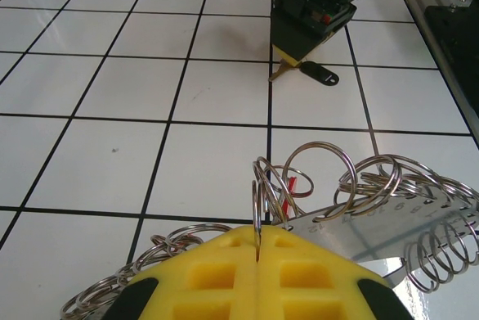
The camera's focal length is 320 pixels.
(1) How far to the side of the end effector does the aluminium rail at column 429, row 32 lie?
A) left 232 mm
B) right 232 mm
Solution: B) right 232 mm
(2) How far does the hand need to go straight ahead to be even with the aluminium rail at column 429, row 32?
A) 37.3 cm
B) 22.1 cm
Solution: A) 37.3 cm
